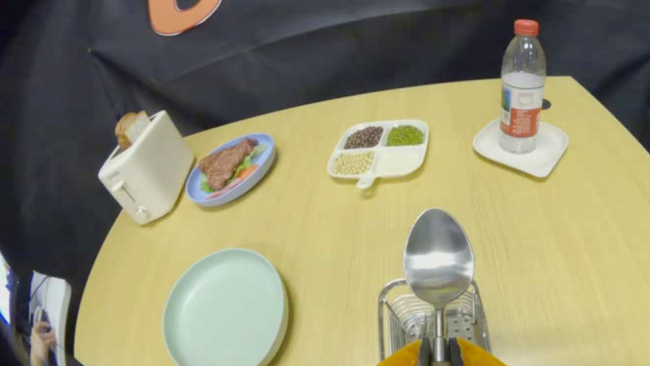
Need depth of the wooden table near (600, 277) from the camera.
around 8.6 in
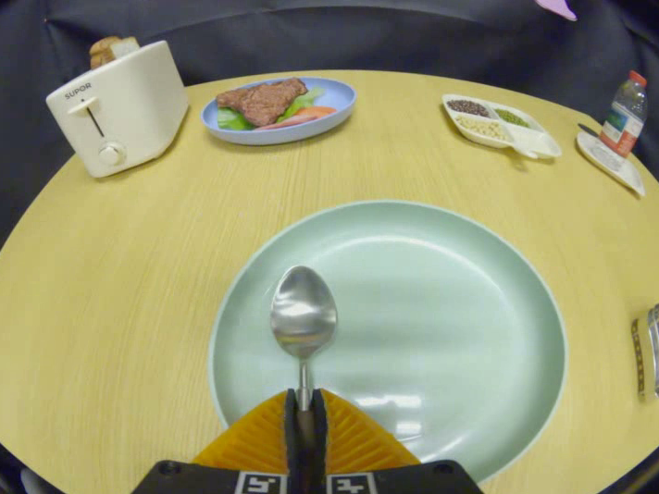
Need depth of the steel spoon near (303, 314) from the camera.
around 6.2 in
